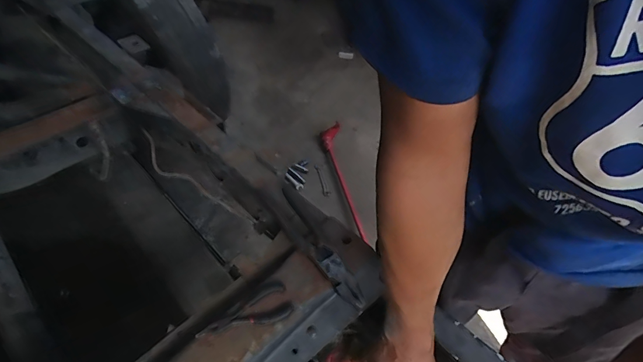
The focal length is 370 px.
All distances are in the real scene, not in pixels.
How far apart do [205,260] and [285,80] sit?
116.8 cm

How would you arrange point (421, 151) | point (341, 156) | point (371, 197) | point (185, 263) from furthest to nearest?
point (341, 156) → point (371, 197) → point (185, 263) → point (421, 151)

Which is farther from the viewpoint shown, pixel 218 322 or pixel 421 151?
pixel 218 322

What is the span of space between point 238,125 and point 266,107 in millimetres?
189

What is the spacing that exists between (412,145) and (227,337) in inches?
12.89

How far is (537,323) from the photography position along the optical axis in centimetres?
56.9

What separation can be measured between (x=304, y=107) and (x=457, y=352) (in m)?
1.444

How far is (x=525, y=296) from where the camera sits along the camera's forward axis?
522 mm

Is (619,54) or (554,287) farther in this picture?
(554,287)

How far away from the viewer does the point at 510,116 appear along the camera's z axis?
0.868 feet

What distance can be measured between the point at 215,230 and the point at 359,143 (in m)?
0.654

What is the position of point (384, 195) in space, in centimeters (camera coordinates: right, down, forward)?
(6.0, 1.3, 35.1)

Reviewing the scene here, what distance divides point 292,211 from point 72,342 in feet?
1.993

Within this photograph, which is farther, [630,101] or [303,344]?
[303,344]

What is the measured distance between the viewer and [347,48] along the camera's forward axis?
6.735 feet

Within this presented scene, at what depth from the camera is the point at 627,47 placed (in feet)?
0.592

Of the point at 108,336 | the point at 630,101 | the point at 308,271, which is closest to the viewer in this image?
the point at 630,101

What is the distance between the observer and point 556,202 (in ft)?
1.059

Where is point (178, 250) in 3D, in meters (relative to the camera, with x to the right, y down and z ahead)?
(-0.382, 0.187, 0.999)

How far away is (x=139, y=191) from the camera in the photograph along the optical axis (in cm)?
114.5

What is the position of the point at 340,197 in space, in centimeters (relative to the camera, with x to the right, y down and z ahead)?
(7.5, 6.3, 146.6)

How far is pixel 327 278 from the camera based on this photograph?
51.8 cm

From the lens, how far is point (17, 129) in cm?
65.2
